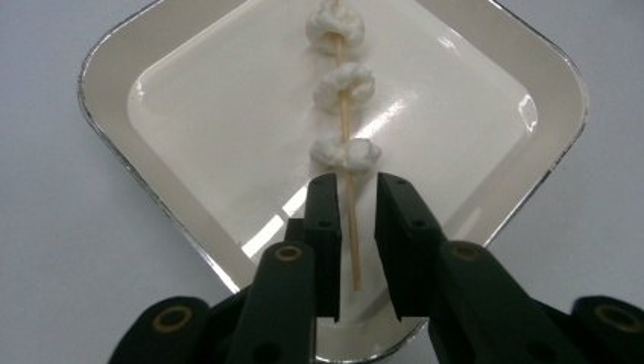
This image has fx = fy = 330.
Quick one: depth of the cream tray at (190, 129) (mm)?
130
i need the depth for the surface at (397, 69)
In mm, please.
143
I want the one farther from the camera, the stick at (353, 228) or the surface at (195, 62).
surface at (195, 62)
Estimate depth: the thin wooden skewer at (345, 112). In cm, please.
12.5
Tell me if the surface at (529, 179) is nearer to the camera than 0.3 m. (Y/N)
Y
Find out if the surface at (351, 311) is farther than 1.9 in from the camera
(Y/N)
Y
